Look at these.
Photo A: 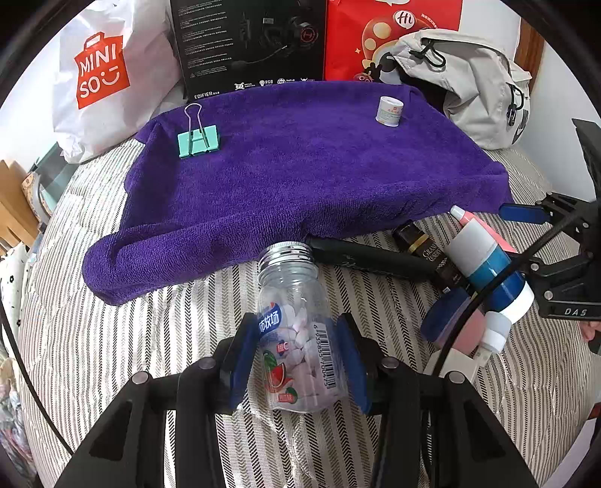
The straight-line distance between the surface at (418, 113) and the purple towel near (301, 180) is 0.214 m.
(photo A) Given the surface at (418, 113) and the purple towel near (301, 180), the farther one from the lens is the surface at (418, 113).
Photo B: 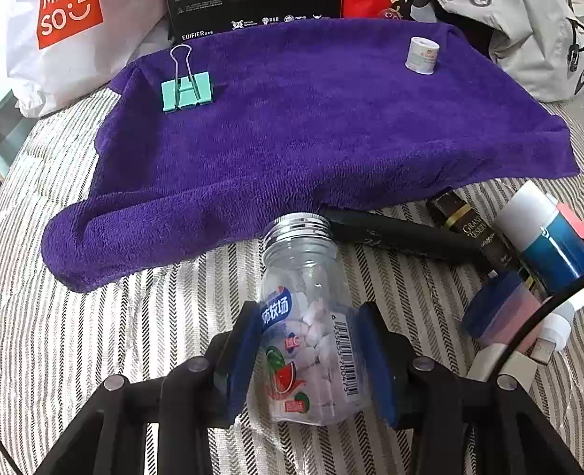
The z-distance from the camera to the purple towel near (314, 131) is 0.180 m.
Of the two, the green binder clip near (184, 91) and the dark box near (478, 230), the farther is the green binder clip.
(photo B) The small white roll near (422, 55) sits 0.208 m from the camera.
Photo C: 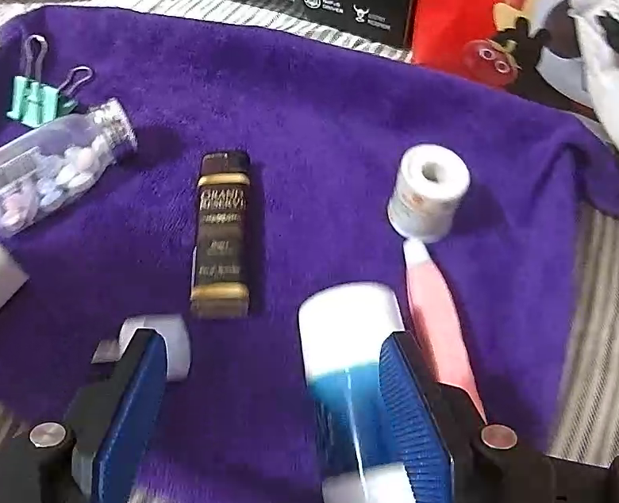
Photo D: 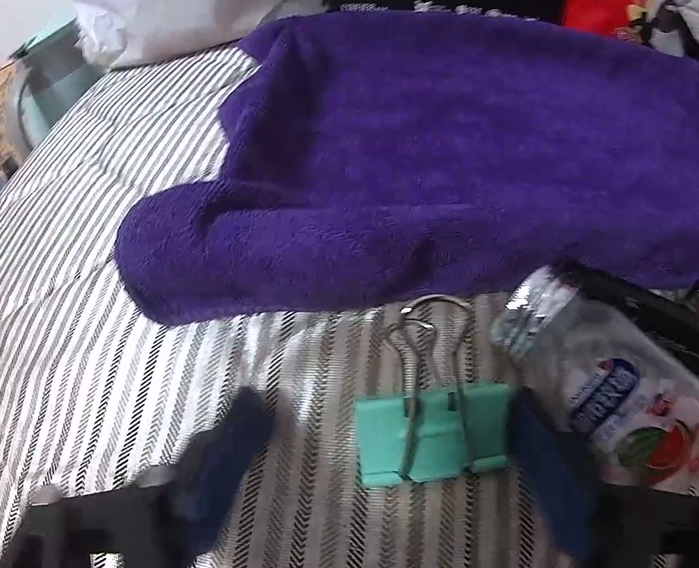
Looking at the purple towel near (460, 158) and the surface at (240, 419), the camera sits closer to the surface at (240, 419).
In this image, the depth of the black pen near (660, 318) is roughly 0.108 m.
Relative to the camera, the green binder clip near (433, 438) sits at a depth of 0.100 m.
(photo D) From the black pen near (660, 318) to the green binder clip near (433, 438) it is 0.088 m.
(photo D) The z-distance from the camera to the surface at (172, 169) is 0.201 m.
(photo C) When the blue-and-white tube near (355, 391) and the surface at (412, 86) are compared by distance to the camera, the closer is the blue-and-white tube near (355, 391).
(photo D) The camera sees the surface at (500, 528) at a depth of 0.094 m.
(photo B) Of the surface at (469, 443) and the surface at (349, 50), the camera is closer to the surface at (469, 443).
